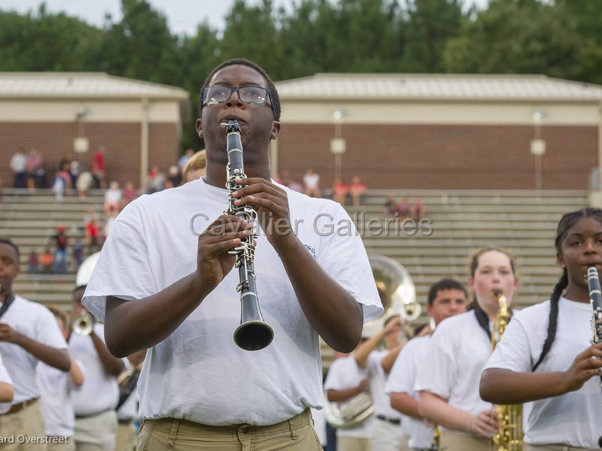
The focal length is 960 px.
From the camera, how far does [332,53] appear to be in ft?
193

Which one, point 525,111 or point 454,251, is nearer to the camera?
point 454,251

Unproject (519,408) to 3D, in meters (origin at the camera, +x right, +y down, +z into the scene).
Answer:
(1.36, 1.15, 5.98)

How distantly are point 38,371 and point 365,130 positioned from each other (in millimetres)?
26343

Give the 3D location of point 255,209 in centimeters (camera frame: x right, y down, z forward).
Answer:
(-15, -6, 329)

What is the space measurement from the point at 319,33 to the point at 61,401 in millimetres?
54889

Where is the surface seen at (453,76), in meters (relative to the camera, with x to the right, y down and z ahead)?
(5.77, -5.64, 36.22)

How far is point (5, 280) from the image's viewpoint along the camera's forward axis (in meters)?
7.12

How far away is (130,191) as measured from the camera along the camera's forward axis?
2954 centimetres

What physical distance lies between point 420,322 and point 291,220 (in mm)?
18814

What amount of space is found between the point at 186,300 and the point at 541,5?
5394 centimetres

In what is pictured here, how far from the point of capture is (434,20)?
60.4m

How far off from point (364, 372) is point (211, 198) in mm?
7271

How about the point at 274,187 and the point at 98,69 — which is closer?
the point at 274,187

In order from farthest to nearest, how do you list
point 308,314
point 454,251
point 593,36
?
point 593,36 > point 454,251 > point 308,314

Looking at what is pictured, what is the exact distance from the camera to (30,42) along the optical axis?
194ft

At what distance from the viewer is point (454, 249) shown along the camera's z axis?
2718cm

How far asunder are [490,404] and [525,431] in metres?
1.41

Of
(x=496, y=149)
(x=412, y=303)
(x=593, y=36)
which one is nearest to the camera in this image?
(x=412, y=303)

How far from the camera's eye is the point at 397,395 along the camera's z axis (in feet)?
25.0

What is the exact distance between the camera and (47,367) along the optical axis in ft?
27.2

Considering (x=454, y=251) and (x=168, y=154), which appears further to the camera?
(x=168, y=154)

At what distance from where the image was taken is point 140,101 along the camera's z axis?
3409cm
